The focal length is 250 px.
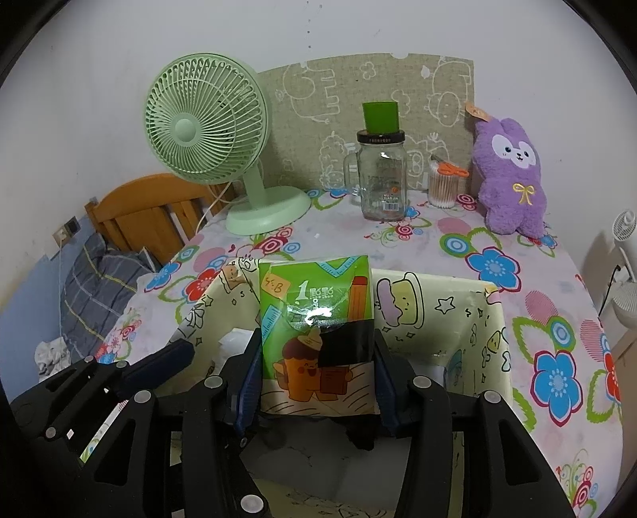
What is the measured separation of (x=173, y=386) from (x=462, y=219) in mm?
427

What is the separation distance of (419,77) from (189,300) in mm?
524

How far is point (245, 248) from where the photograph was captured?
376mm

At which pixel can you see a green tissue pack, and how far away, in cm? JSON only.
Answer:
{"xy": [316, 318], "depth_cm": 10.0}

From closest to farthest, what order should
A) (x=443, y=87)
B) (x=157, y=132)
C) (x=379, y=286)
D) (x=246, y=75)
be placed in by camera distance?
1. (x=379, y=286)
2. (x=246, y=75)
3. (x=157, y=132)
4. (x=443, y=87)

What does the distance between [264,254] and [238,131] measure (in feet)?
0.59

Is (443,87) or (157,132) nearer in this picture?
(157,132)

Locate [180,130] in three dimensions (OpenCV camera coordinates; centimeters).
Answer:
(-18.0, -18.9, 24.9)

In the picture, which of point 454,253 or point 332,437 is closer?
point 332,437

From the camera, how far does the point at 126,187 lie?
24.53 inches

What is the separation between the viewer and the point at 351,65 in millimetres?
321

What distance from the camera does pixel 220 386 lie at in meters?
0.07

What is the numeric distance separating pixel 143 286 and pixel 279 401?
2.131ft

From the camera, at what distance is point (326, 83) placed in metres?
0.36

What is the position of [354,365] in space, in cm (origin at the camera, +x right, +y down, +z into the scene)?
(1.5, 3.7, 9.3)

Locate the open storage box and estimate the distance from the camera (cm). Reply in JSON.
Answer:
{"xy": [457, 295], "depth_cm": 13.3}

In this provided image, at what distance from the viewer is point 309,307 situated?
10.1 centimetres

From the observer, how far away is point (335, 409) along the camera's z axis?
0.09m

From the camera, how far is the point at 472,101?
0.29 metres
